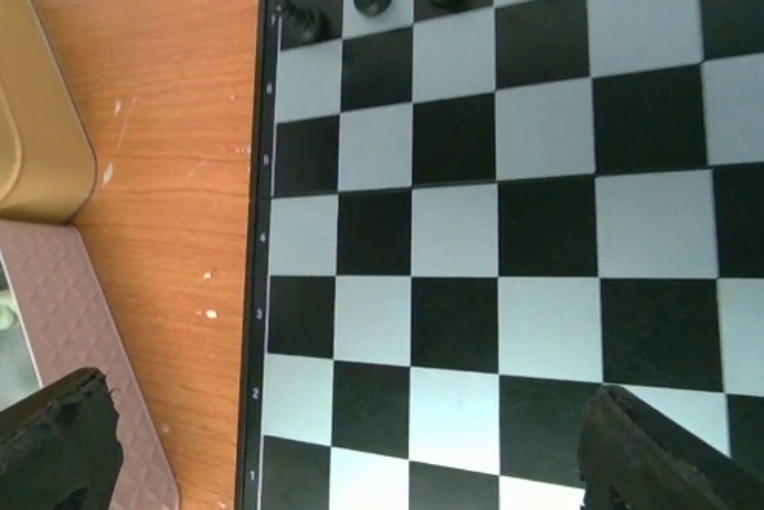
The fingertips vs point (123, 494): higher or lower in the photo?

Higher.

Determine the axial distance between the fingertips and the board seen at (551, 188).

0.106 metres.

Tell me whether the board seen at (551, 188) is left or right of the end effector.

Right.

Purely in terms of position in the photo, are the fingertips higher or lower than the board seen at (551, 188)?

Lower.

